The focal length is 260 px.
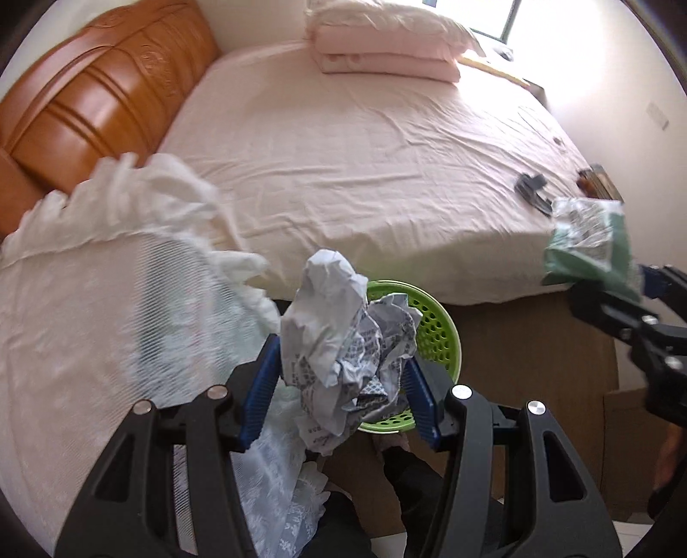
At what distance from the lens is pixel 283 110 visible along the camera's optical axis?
721 mm

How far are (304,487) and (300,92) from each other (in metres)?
1.195

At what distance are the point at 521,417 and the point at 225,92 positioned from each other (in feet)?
3.874

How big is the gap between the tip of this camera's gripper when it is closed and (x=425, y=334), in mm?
443

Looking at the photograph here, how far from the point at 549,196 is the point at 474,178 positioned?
318 millimetres

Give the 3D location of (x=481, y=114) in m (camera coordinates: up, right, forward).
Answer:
(0.664, 0.571, 0.796)

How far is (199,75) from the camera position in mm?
830

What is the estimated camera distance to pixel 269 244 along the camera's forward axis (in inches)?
20.79

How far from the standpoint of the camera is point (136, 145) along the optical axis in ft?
1.758

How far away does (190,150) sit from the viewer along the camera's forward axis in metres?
0.639

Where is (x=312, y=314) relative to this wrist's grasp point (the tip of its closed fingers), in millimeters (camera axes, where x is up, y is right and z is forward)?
(25, -8, -54)

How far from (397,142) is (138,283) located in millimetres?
714

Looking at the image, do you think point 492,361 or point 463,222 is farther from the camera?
point 492,361

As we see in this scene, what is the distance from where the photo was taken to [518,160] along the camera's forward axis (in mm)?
691

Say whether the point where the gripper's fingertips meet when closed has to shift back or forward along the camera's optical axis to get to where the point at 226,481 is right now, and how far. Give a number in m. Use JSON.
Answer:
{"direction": "back", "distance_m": 0.089}

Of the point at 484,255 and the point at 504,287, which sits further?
the point at 504,287

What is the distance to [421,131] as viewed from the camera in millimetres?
696

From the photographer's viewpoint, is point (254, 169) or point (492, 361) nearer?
point (254, 169)

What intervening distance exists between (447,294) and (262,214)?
19.32 inches

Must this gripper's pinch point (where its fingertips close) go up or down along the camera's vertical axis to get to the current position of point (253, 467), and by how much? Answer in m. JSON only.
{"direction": "down", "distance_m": 0.186}

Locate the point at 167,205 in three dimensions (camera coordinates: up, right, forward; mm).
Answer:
(66, -153, 194)

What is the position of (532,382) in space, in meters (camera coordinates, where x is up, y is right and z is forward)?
(-0.455, 0.853, 0.876)

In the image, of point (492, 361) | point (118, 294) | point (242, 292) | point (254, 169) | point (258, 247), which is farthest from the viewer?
point (492, 361)

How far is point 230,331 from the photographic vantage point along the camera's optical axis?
25.3cm

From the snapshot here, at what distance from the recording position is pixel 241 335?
11.03 inches

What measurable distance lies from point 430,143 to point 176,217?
0.722 meters

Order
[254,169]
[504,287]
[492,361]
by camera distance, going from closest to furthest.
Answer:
[254,169] < [504,287] < [492,361]
